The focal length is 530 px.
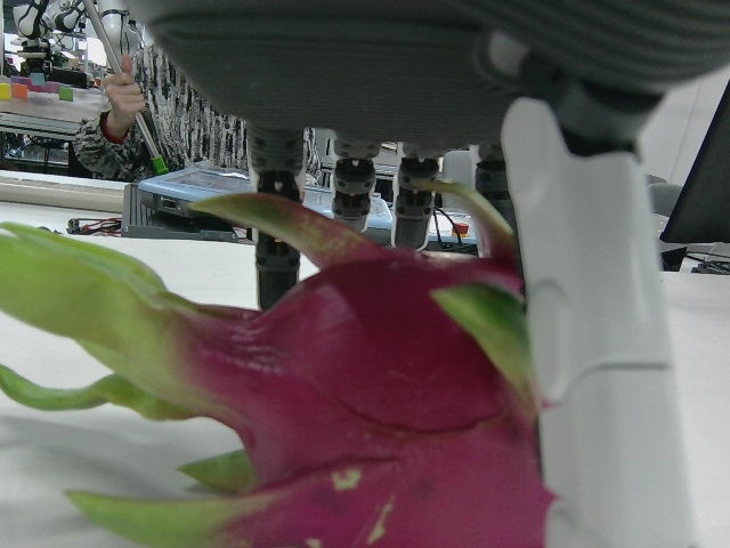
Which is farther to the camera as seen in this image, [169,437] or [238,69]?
[169,437]

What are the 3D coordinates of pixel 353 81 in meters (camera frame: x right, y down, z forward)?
(-0.002, -0.030, 0.084)

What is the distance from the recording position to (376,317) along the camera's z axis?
107mm

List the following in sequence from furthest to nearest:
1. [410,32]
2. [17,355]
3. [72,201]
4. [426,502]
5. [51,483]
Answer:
1. [72,201]
2. [17,355]
3. [51,483]
4. [426,502]
5. [410,32]

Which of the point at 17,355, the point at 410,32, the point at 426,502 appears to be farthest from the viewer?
the point at 17,355

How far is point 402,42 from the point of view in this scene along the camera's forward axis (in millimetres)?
76

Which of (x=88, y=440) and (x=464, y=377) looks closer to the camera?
(x=464, y=377)

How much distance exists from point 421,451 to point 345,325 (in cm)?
2.9

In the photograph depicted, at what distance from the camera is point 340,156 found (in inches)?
6.68

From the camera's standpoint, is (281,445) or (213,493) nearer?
(281,445)

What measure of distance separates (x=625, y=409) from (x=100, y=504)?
14.9 cm

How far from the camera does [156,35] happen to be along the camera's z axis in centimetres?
8.2

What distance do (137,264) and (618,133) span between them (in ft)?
0.375

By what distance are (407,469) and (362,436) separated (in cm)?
1.1

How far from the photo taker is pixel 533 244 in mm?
71

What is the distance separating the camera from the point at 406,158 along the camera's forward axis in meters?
0.178

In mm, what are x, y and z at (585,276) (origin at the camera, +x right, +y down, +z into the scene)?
(27, 1, 66)

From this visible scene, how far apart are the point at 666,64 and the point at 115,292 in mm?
110

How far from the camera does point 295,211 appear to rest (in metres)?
0.115

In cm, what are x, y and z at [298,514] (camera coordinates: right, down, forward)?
(-1.4, 5.1, 11.1)

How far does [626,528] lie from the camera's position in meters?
0.063

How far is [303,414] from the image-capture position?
0.359 ft
